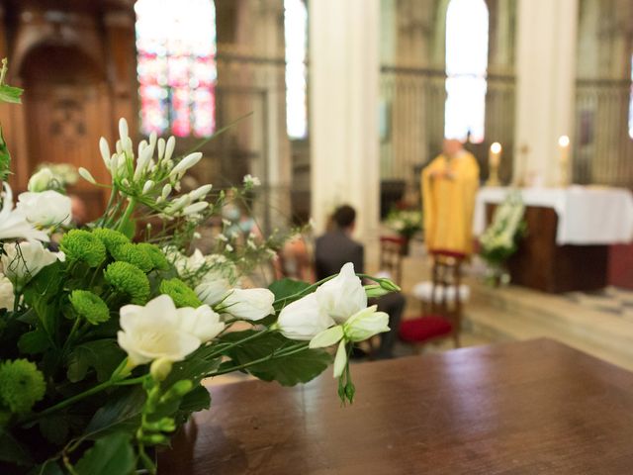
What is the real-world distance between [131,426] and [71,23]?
6.82 metres

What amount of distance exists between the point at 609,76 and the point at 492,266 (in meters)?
8.71

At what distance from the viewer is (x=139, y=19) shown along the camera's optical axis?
10.6 metres

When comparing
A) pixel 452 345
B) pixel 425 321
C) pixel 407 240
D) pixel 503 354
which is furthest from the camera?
pixel 407 240

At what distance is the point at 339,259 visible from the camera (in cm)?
402

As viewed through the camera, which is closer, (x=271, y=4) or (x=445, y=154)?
(x=445, y=154)

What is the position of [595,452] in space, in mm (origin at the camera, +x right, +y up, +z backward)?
(504, -388, -1101)

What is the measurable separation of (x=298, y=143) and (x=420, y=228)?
5.61 m

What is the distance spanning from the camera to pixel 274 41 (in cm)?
1212

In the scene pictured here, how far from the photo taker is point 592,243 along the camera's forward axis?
5.97 m

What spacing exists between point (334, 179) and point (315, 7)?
2.21 meters

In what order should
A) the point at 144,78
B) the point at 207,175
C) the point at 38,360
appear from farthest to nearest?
1. the point at 207,175
2. the point at 144,78
3. the point at 38,360

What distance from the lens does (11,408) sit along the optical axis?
1.99 feet

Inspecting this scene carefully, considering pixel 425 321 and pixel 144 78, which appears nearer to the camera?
pixel 425 321

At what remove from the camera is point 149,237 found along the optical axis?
3.66ft

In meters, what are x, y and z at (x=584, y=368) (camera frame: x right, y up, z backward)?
(0.69, -0.34, -1.58)

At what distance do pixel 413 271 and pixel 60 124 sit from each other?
4564 millimetres

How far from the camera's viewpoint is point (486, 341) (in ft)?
17.7

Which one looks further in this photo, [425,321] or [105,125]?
[105,125]

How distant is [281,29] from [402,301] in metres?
9.52

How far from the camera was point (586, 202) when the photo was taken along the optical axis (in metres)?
5.73

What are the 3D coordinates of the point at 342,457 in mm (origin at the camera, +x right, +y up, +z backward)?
(47, -394, -1091)

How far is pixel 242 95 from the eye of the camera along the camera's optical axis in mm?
12625
